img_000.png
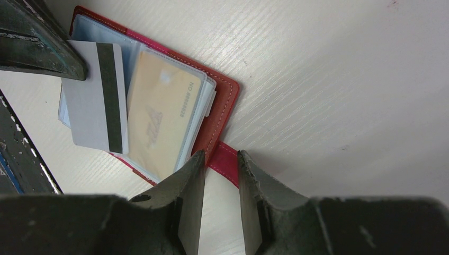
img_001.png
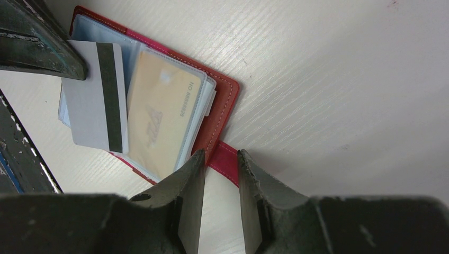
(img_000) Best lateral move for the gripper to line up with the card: left.
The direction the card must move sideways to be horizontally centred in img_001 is right.
